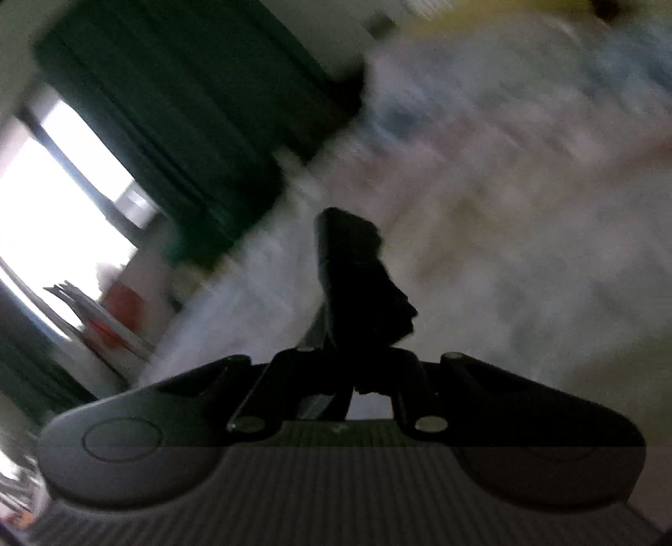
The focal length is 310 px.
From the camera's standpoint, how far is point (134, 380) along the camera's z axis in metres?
1.184

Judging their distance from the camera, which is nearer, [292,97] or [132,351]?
[132,351]

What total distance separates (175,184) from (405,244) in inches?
57.33

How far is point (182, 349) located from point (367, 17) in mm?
1510

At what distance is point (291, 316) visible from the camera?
406 millimetres

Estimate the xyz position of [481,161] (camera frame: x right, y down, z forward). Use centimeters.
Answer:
(17.6, -13.0, 35.3)

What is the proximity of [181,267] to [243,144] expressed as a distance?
0.702 m

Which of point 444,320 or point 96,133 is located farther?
point 96,133

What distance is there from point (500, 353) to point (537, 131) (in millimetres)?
280

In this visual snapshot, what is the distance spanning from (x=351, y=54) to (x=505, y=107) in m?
1.352

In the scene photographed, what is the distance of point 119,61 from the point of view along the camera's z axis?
1076mm

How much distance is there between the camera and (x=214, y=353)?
0.456 meters

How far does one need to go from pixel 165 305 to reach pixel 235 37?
153.0 cm

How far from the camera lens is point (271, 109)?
1491 mm

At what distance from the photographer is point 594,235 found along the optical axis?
0.186 meters

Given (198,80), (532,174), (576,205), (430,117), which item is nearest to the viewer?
(576,205)

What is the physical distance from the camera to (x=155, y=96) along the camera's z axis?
1236mm

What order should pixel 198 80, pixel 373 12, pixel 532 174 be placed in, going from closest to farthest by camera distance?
pixel 532 174, pixel 373 12, pixel 198 80

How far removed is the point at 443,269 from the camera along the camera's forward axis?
0.961ft

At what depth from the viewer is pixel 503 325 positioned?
0.211 meters

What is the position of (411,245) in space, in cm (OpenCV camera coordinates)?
(7.8, -2.0, 34.8)

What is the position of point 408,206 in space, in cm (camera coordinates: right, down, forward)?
(8.6, -7.4, 40.0)

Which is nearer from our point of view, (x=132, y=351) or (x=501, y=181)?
(x=501, y=181)
